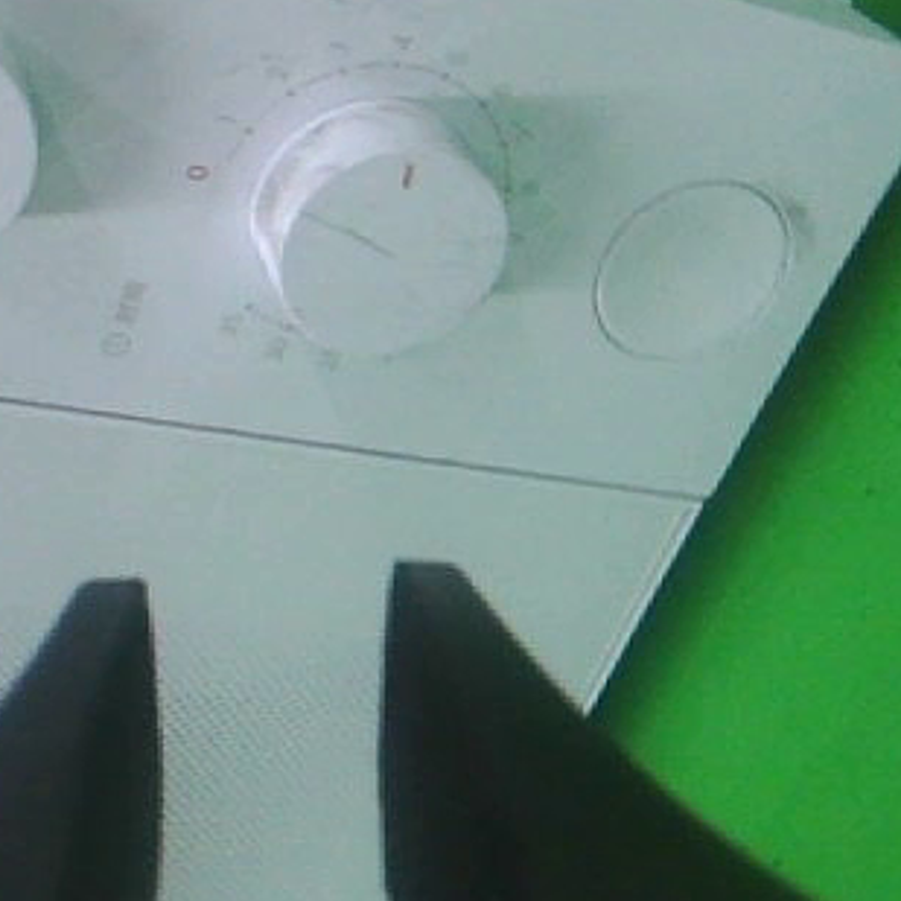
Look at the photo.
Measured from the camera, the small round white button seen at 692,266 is 24.5 centimetres away.
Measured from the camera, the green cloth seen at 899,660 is 25.1 centimetres away.
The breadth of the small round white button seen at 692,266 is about 3.4 centimetres.
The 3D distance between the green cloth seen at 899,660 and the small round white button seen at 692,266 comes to 7.7 centimetres.
